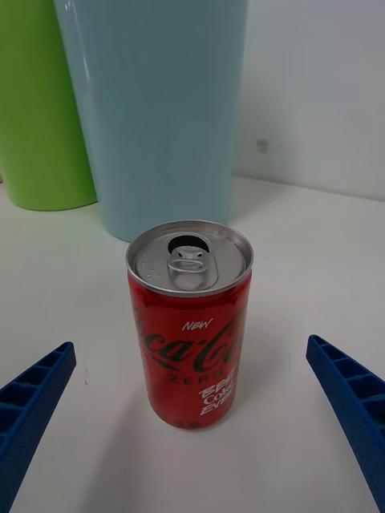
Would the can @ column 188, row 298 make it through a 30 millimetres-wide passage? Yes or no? No
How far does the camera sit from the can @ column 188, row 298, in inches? Its depth is about 4.5 inches.
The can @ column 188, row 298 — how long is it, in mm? I'd put the can @ column 188, row 298 at 109 millimetres.
